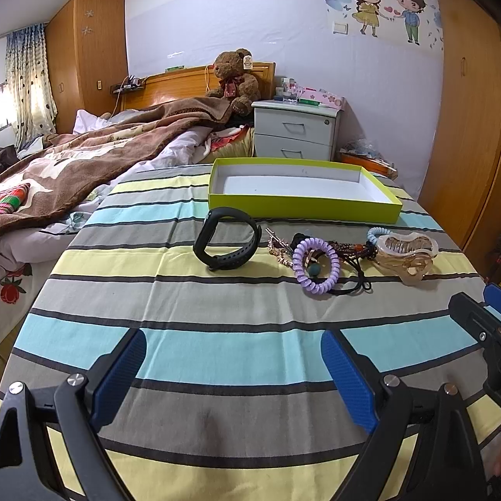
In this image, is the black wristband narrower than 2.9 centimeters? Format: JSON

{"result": false}

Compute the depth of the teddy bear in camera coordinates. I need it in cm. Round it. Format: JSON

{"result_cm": 100}

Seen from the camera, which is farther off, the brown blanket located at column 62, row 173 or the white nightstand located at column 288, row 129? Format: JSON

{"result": "white nightstand"}

